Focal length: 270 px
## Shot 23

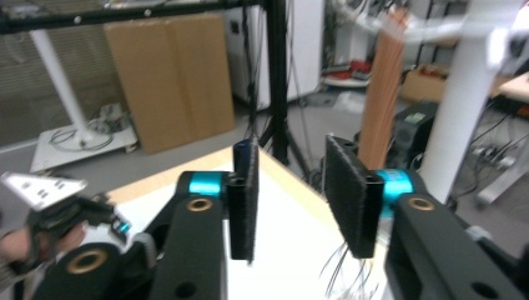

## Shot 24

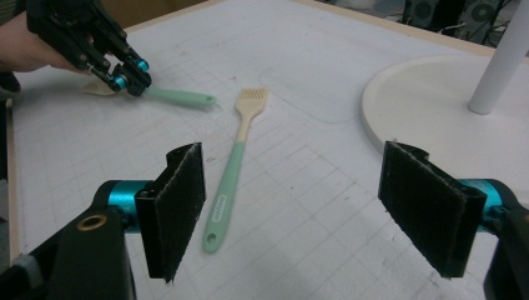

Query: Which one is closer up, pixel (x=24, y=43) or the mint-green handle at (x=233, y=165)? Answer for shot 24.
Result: mint-green handle at (x=233, y=165)
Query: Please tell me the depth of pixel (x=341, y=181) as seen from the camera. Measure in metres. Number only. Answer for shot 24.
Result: 0.22
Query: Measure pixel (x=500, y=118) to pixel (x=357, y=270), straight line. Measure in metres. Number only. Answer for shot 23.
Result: 2.46
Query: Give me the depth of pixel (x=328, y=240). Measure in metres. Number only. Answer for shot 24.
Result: 0.19
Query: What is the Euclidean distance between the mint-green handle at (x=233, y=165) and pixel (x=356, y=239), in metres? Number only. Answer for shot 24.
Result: 0.12
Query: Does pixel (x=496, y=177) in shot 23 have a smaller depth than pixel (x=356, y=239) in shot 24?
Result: nope
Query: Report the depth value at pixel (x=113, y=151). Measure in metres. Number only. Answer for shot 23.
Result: 2.08
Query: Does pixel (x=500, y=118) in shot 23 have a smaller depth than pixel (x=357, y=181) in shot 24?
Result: nope
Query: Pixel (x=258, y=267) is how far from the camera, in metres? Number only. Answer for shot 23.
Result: 0.48
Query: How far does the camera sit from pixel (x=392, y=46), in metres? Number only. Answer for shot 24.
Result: 0.37
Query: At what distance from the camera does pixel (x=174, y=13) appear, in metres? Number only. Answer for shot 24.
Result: 0.60
